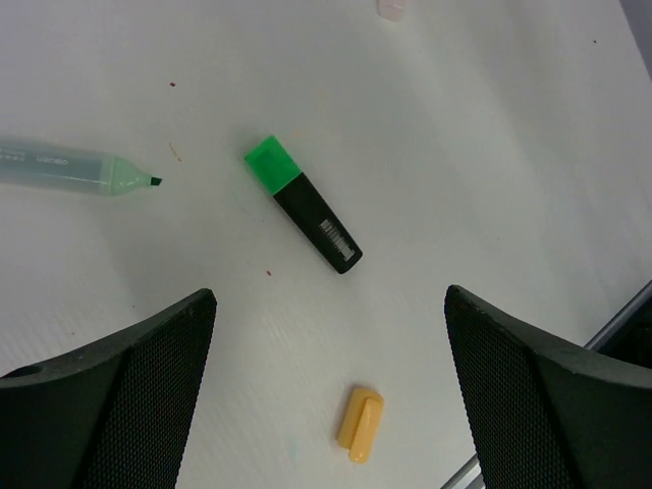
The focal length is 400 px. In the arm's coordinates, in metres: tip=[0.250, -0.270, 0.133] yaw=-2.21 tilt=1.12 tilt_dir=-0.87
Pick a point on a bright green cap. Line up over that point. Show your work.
Bright green cap: at (270, 162)
Spot straight below the gripper: (252, 307)
Error right in the picture ~ 0.004 m
Error up in the picture ~ 0.094 m
Picture right, in the arm's axes = (cos(yaw), sin(yaw)) = (cos(-2.21), sin(-2.21)) = (-0.597, -0.803)
Picture up, in the arm's axes = (-sin(yaw), cos(yaw)) = (0.803, -0.597)
Move = error right * picture right + error up * picture up = 0.004 * (-0.597, -0.803) + 0.094 * (0.803, -0.597) = (0.073, -0.059) m
Target = tip + move = (0.250, -0.270) + (0.073, -0.059) = (0.323, -0.329) m
Length of the move = sqrt(0.073**2 + (-0.059)**2) = 0.094 m
Lined up already (within 0.02 m)? 0.094 >= 0.02, so no
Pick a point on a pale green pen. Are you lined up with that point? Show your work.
Pale green pen: at (31, 163)
Spot straight below the gripper: (252, 307)
Error right in the picture ~ -0.125 m
Error up in the picture ~ 0.075 m
Picture right, in the arm's axes = (cos(yaw), sin(yaw)) = (cos(-2.21), sin(-2.21)) = (-0.597, -0.803)
Picture up, in the arm's axes = (-sin(yaw), cos(yaw)) = (0.803, -0.597)
Move = error right * picture right + error up * picture up = -0.125 * (-0.597, -0.803) + 0.075 * (0.803, -0.597) = (0.135, 0.056) m
Target = tip + move = (0.250, -0.270) + (0.135, 0.056) = (0.385, -0.214) m
Length of the move = sqrt(0.135**2 + 0.056**2) = 0.146 m
Lined up (within 0.02 m)? 0.146 >= 0.02, so no
